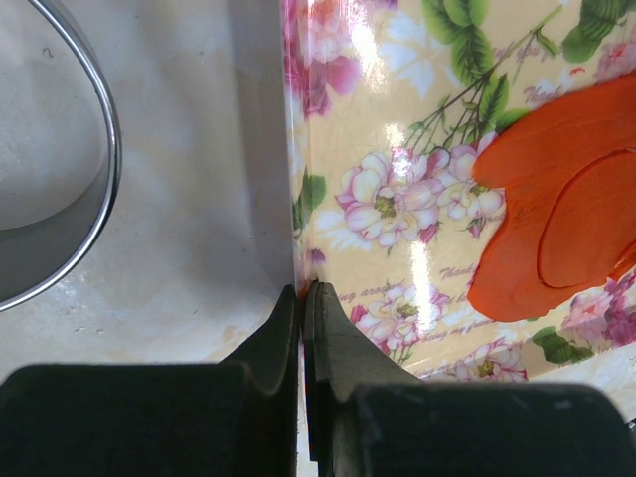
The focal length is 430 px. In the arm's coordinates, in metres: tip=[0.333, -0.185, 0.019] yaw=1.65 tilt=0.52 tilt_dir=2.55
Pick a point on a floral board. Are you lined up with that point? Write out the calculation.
Floral board: at (418, 75)
Spot straight below the gripper: (307, 290)
Error right in the image ≈ 0.033 m
Error up in the image ≈ 0.071 m
Image right, in the arm's axes = (cos(yaw), sin(yaw)) = (cos(1.65), sin(1.65)) = (-0.079, 0.997)
Image up, in the arm's axes = (-sin(yaw), cos(yaw)) = (-0.997, -0.079)
Move = error right × image right + error up × image up = 0.033 × (-0.079, 0.997) + 0.071 × (-0.997, -0.079) = (-0.073, 0.027) m
Goal = tip + move = (0.333, -0.185) + (-0.073, 0.027) = (0.260, -0.158) m
Length of the move = √((-0.073)² + 0.027²) = 0.078 m
Lined up (within 0.02 m)? 0.078 ≥ 0.02, so no
